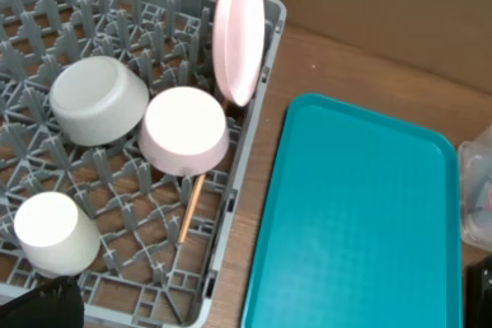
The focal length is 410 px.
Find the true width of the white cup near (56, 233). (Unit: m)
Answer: 0.070 metres
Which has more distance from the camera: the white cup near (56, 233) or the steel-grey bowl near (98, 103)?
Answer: The steel-grey bowl
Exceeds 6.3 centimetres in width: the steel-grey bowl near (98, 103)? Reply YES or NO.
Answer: YES
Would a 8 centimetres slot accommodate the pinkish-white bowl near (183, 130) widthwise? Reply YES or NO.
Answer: NO
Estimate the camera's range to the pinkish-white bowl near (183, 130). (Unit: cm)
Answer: 50.3 centimetres
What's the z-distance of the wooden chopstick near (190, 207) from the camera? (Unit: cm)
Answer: 52.7 centimetres
